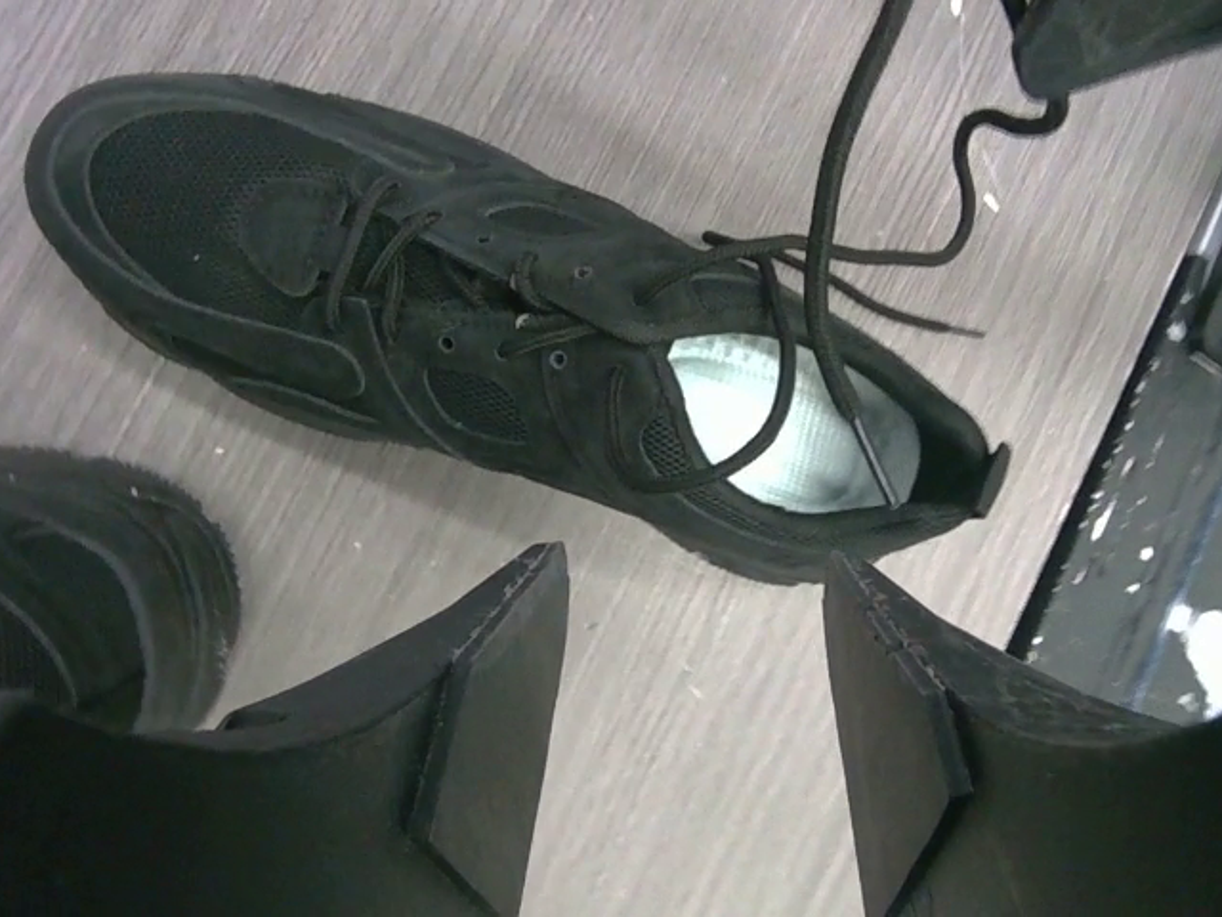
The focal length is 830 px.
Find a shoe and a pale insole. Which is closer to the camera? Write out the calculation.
Shoe: at (428, 300), depth ≈ 21.3 cm
Pale insole: at (810, 476), depth ≈ 23.8 cm
Comparison: 21.3 < 23.8
Closer to the camera: shoe
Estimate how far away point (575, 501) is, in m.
0.301
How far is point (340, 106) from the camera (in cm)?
23.2
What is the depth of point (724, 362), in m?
0.228
